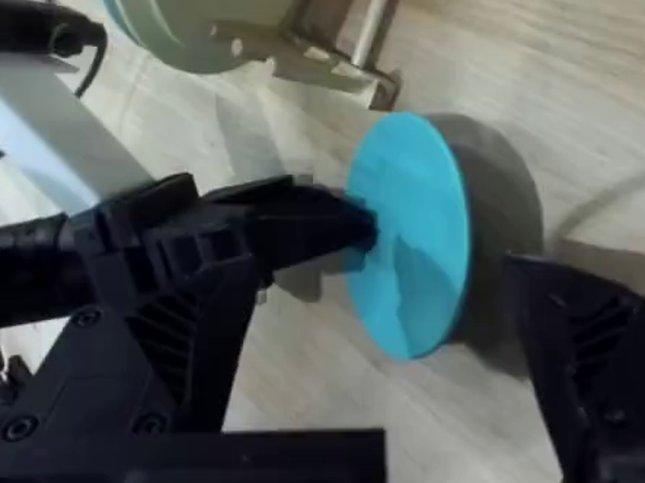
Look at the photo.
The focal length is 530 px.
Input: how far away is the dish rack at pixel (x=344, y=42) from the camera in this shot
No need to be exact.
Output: 29 cm
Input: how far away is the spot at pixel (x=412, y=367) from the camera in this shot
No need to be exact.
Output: 28 cm
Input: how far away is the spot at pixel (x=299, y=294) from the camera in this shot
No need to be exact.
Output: 34 cm
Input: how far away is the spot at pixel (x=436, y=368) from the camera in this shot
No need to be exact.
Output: 27 cm
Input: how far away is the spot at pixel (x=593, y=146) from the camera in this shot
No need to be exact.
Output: 21 cm
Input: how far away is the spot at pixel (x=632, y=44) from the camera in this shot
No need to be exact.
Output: 19 cm
